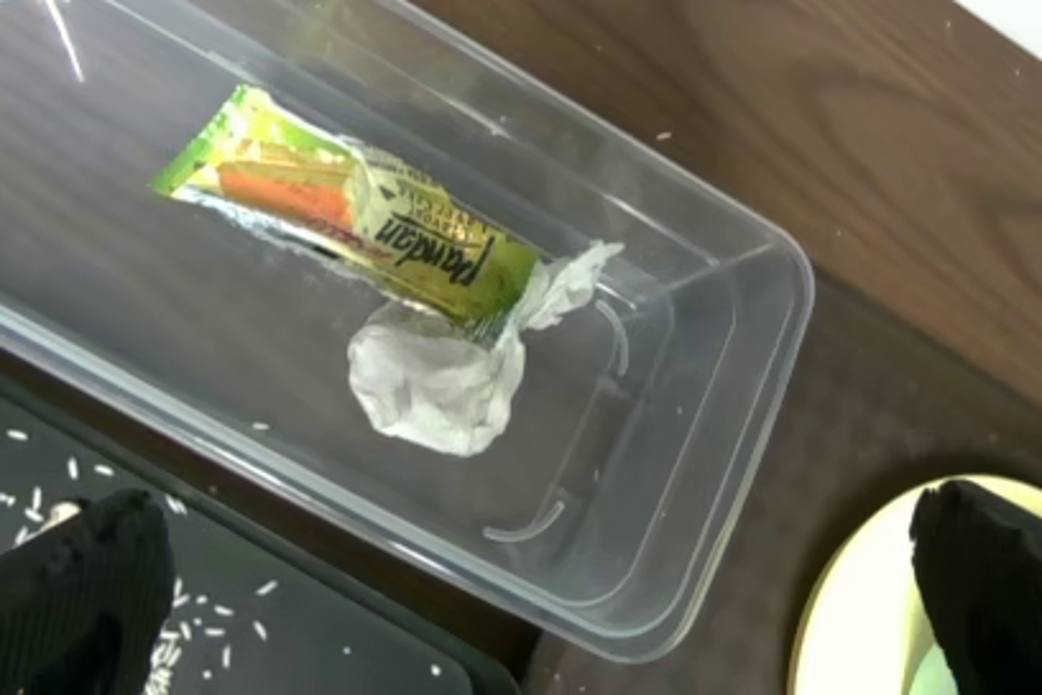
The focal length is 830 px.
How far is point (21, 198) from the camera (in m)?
0.298
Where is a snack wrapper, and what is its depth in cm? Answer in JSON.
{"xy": [302, 182], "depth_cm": 30.4}
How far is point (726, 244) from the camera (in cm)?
27.0
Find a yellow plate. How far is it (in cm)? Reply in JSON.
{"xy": [864, 642], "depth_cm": 32.6}
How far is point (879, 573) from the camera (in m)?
0.336
